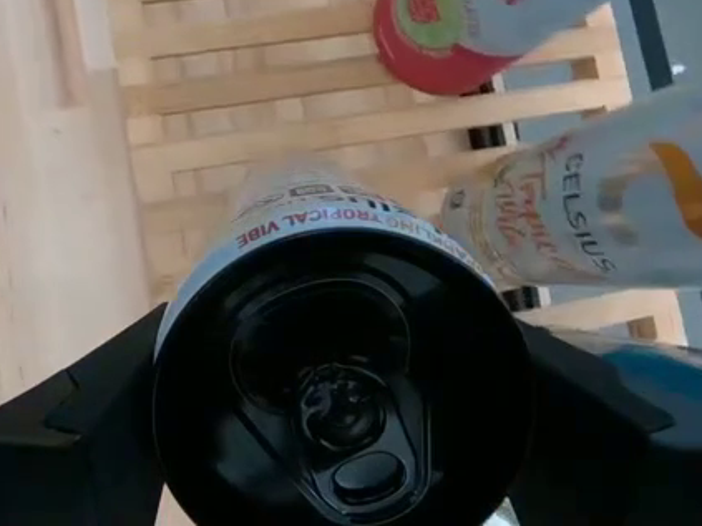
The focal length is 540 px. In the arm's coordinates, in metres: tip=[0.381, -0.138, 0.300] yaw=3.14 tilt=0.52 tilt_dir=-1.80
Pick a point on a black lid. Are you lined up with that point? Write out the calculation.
Black lid: pixel (344, 369)
Spot straight below the gripper: (330, 321)
Offset right in the image ≈ -0.005 m, ignoring height (the point only appears right of the landing spot because of the viewpoint)
Offset up in the image ≈ -0.006 m
Image right, in the arm's axes = (cos(yaw), sin(yaw)) = (cos(3.14), sin(3.14)) = (-1.000, 0.002)
Image up, in the arm's axes = (-sin(yaw), cos(yaw)) = (-0.002, -1.000)
Move = offset right × image right + offset up × image up = -0.005 × (-1.000, 0.002) + (-0.006) × (-0.002, -1.000) = (0.005, 0.006) m
Target = tip + move = (0.381, -0.138) + (0.005, 0.006) = (0.386, -0.132) m
Distance to move = √(0.005² + 0.006²) = 0.008 m
Lined up (within 0.02 m)? 0.008 < 0.02, so yes
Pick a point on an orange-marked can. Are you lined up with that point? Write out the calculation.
Orange-marked can: pixel (651, 178)
Spot straight below the gripper: (330, 321)
Offset right in the image ≈ 0.082 m
Offset up in the image ≈ 0.034 m
Image right, in the arm's axes = (cos(yaw), sin(yaw)) = (cos(3.14), sin(3.14)) = (-1.000, 0.002)
Image up, in the arm's axes = (-sin(yaw), cos(yaw)) = (-0.002, -1.000)
Move = offset right × image right + offset up × image up = 0.082 × (-1.000, 0.002) + 0.034 × (-0.002, -1.000) = (-0.082, -0.034) m
Target = tip + move = (0.381, -0.138) + (-0.082, -0.034) = (0.299, -0.172) m
Distance to move = √((-0.082)² + (-0.034)²) = 0.089 m
Lined up (within 0.02 m)? 0.089 ≥ 0.02, so no
